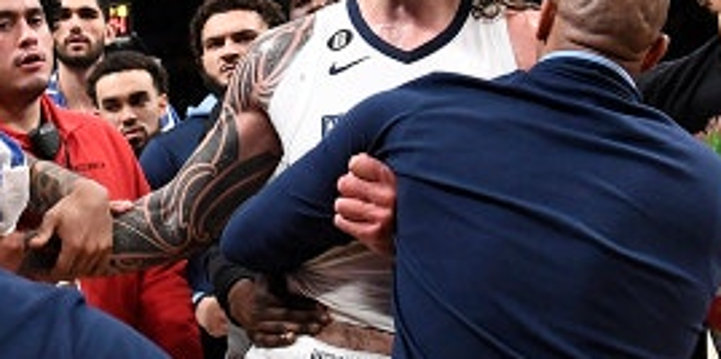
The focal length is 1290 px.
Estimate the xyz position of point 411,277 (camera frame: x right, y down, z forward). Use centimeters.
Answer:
(9, 18, 233)

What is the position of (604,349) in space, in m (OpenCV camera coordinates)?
(0.41, 0.28, 2.18)

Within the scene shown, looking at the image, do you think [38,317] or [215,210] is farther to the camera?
[215,210]

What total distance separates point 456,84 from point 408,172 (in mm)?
190

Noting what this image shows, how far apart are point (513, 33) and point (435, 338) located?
112 centimetres

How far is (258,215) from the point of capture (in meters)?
2.62

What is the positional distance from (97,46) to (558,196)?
14.9ft

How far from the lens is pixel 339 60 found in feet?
10.2

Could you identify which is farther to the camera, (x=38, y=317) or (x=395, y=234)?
(x=395, y=234)

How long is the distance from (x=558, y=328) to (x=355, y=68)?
1.11 m

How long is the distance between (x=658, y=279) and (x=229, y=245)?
0.92 m

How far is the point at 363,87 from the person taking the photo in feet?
9.99

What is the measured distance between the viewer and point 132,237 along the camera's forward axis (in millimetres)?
3144

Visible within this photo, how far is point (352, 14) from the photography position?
10.6 ft

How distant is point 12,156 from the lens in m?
2.83

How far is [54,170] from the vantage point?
3009mm

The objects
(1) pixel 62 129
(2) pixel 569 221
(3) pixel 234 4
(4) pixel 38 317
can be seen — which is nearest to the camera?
(4) pixel 38 317

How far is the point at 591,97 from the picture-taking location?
2.28 m

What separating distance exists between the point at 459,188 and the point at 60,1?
434cm

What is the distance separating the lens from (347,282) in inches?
116

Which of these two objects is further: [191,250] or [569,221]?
[191,250]

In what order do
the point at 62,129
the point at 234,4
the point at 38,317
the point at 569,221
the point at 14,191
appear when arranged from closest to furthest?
the point at 38,317 → the point at 569,221 → the point at 14,191 → the point at 62,129 → the point at 234,4

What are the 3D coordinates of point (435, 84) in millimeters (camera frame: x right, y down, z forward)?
(139, -177, 2400)
